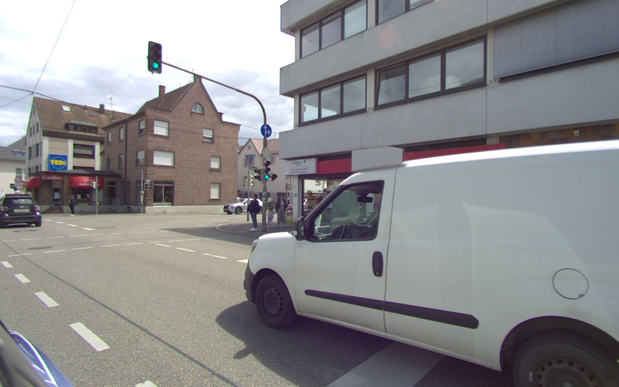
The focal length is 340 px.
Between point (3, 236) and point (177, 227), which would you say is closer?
point (3, 236)

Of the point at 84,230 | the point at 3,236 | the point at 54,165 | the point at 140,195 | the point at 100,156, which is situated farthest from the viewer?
the point at 100,156

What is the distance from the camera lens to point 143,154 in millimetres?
33670

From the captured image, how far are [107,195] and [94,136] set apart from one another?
17733 millimetres

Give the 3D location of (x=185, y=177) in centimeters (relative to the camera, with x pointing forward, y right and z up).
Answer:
(3574, -1317, 159)

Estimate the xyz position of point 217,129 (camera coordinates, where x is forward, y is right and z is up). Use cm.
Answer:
(3860, -1064, 706)

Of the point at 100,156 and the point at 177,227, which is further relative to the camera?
the point at 100,156

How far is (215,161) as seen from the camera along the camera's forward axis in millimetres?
38522

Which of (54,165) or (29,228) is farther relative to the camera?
(54,165)

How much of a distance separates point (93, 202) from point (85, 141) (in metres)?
17.7

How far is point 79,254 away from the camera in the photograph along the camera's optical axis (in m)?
8.87

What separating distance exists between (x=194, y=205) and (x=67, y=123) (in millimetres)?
27688

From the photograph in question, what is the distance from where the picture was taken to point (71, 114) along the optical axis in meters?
50.9

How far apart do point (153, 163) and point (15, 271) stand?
1127 inches

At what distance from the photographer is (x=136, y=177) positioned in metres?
34.5

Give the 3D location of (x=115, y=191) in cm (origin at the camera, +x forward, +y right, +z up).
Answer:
(3735, -2137, 25)

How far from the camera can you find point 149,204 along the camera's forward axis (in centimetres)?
3305

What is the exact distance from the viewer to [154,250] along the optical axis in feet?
31.5

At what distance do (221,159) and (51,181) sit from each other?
16.5 m

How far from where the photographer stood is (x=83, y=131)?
51.8m

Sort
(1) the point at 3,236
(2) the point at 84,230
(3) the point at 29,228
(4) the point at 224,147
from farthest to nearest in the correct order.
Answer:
(4) the point at 224,147
(3) the point at 29,228
(2) the point at 84,230
(1) the point at 3,236

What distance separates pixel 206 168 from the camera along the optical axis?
37.6 m

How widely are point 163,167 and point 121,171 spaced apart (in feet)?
22.3
